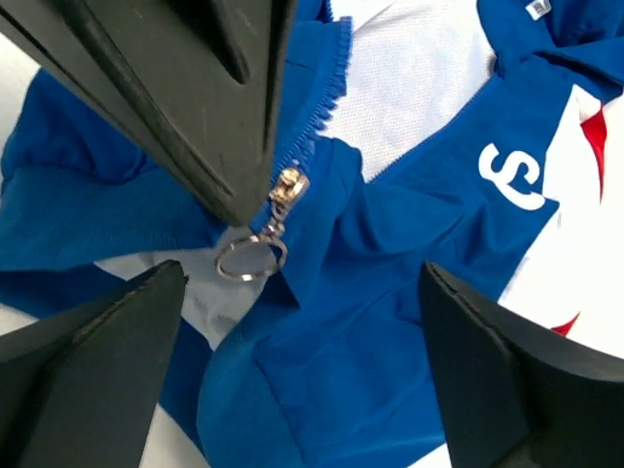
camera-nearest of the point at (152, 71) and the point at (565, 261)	point at (152, 71)
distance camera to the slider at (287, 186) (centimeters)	12.1
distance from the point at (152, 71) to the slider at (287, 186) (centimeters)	4.9
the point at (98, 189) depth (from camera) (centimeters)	17.7
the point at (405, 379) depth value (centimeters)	25.5
